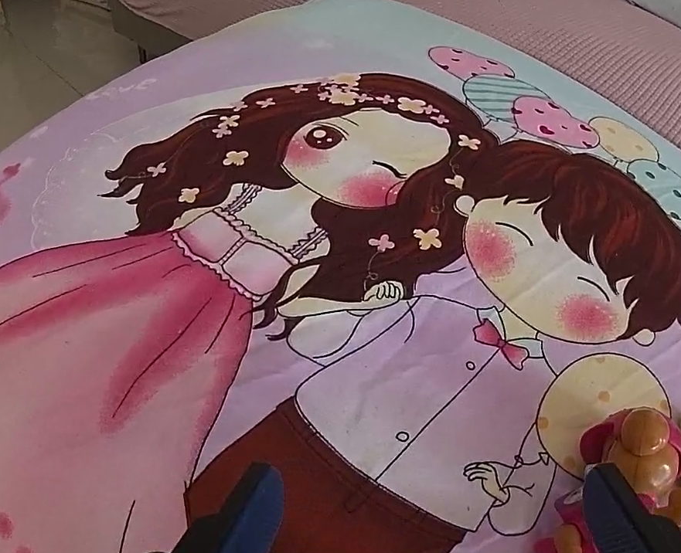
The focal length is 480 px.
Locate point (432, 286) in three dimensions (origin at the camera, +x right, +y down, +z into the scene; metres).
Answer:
(0.040, 0.004, 0.205)

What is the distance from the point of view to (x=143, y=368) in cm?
17.5

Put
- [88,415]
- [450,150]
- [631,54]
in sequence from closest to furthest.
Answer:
[88,415], [450,150], [631,54]

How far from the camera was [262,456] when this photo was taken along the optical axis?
15.7cm

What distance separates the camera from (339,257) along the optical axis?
21.2 centimetres

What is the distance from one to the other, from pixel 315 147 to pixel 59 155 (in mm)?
163

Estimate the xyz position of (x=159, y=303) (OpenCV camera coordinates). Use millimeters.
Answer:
(-78, 10, 194)

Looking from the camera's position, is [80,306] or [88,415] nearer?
[88,415]

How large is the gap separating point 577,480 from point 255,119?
9.75 inches

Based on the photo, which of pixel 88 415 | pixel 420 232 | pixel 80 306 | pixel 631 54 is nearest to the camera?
pixel 88 415

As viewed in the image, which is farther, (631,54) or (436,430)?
(631,54)

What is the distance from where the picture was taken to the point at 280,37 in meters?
0.339

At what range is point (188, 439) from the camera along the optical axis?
0.522ft

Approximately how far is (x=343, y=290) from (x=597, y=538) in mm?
141

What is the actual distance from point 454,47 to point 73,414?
356 mm

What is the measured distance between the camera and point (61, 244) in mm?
211

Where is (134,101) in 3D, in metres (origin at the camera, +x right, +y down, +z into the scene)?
(-0.142, -0.120, 0.284)

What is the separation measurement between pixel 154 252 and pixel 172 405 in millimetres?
77

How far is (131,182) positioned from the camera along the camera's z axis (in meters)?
0.237

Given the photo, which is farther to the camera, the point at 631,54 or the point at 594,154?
the point at 631,54

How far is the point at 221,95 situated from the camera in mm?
282

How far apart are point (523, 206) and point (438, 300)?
0.251ft

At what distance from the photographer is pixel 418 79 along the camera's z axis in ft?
0.980
